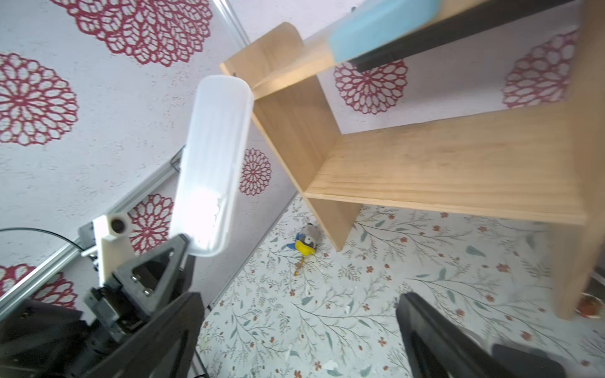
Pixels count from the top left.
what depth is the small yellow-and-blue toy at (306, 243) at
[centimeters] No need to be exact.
59cm.
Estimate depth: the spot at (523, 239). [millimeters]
392mm.
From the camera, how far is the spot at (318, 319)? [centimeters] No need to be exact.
48cm.
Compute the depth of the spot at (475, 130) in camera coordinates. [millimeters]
339mm.
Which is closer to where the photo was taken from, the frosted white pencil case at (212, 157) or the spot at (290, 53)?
The frosted white pencil case at (212, 157).
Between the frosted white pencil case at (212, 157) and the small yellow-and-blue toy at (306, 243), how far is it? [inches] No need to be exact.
15in.
